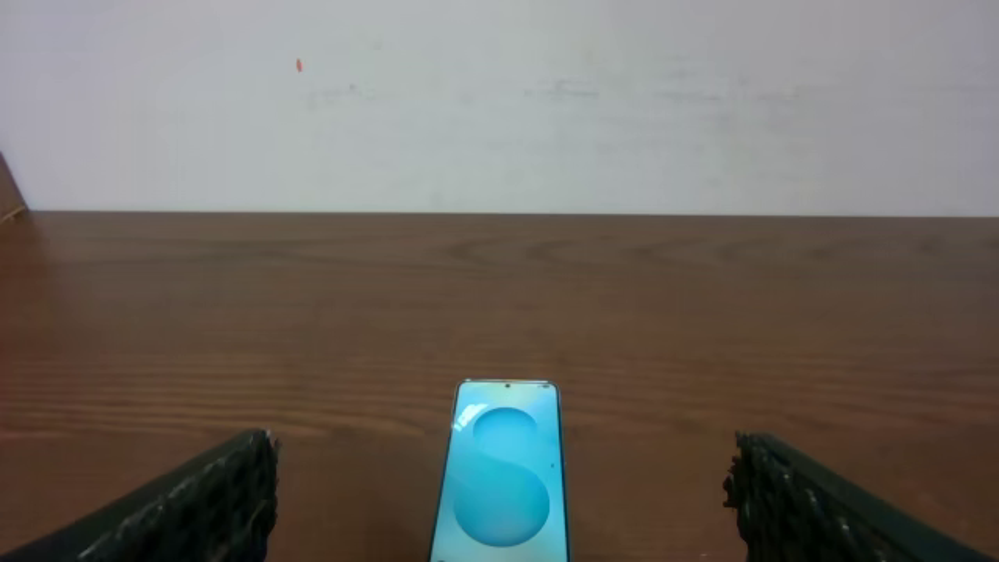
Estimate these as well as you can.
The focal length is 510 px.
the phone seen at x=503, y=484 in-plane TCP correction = 0 mm to the right, 151 mm down
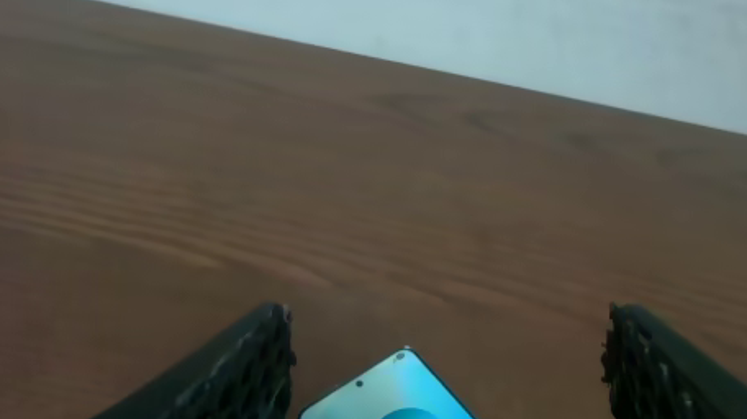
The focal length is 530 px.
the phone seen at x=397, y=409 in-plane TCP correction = 22 mm to the left, 146 mm down
